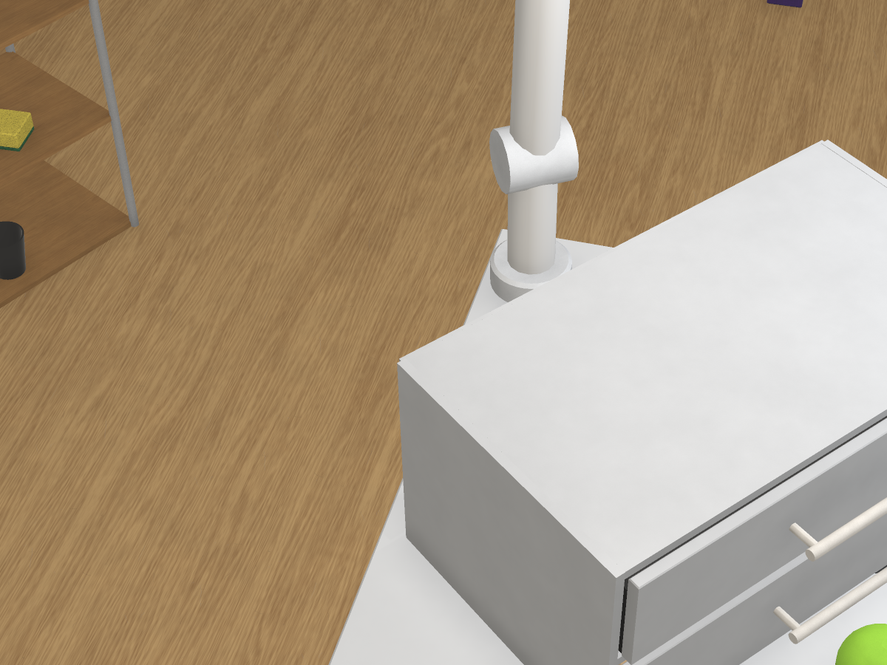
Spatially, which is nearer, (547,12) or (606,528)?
(606,528)

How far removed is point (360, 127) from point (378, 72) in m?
0.189

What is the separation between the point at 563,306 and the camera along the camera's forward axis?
149.9 centimetres

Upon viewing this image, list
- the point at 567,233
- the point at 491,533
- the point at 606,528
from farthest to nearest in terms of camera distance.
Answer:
the point at 567,233 > the point at 491,533 > the point at 606,528

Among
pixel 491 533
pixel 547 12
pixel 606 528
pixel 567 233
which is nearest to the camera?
pixel 606 528

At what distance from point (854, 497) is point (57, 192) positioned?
2.105 m

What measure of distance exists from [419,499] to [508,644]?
15.1cm

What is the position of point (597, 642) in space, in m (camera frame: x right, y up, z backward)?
(0.123, -0.247, -1.357)

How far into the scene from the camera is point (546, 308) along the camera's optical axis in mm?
1498

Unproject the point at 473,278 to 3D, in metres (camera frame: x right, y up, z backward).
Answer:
(0.053, 0.096, -3.021)

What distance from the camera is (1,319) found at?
2.965 m

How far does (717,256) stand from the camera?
154.4 cm

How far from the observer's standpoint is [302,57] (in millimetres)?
3524

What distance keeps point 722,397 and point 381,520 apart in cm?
127.2

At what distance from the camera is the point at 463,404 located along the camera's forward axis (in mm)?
1415

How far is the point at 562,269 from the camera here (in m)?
1.831

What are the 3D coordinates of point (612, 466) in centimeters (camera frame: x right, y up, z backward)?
(13.5, -10.7, -136.2)

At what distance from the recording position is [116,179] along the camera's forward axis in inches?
127.67

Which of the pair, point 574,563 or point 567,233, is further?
point 567,233

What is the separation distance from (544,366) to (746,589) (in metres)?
0.249

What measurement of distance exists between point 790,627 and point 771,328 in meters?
0.257

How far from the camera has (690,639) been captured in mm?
1397
